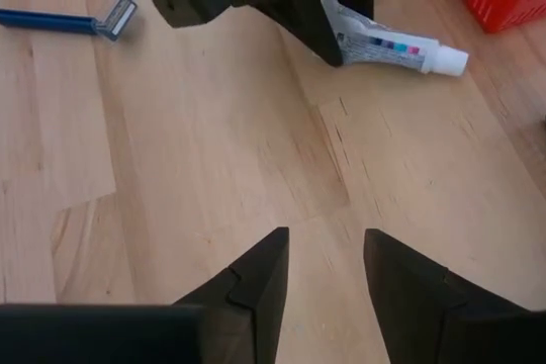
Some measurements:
> Seen from the wrist camera, is moving the tube @ column 370, row 43 toward the blue razor @ column 63, row 23 a move to the right or to the left?
left
> Which way in the image should the gripper move, vertically, to close in on the tube @ column 370, row 43? Reply with up or down.
up
